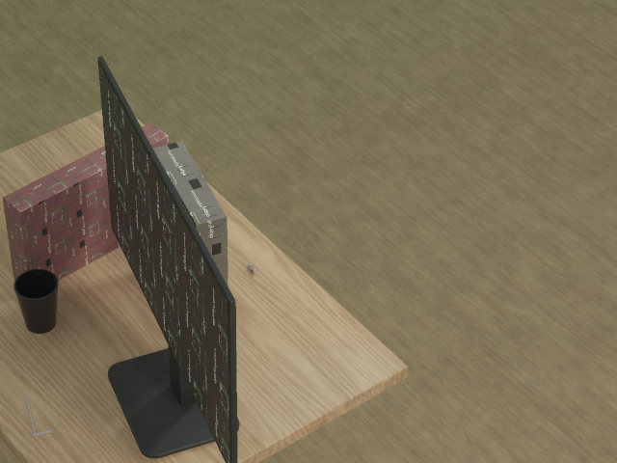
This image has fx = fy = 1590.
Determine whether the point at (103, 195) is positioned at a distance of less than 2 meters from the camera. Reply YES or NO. NO
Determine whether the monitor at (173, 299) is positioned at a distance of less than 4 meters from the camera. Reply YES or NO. YES
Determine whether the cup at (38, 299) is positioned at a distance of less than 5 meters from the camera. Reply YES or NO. YES
